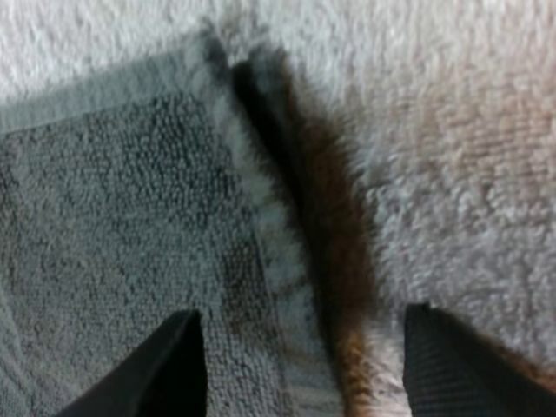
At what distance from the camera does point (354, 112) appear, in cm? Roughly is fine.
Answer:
Approximately 11 centimeters.
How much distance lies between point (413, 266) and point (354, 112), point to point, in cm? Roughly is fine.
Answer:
Approximately 3 centimeters.
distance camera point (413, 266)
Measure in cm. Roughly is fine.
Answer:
Approximately 11 centimeters.
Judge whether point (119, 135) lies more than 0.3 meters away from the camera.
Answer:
No.
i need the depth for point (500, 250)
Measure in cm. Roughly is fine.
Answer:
Approximately 10 centimeters.
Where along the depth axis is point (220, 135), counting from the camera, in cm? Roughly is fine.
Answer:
Approximately 12 centimeters.
